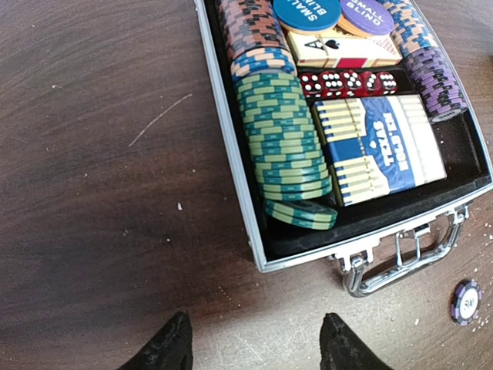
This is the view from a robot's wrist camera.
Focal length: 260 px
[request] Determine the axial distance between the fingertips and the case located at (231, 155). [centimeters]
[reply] about 6.3 cm
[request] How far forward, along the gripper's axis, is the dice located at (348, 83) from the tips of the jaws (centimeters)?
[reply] about 11.3 cm
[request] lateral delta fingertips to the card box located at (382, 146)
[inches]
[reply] right by 3.1 in
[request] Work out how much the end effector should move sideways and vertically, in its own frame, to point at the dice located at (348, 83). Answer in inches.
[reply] right by 2.5 in, up by 3.5 in
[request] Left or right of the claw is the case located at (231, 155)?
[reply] left
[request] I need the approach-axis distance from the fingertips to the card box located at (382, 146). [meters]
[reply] about 0.084 m
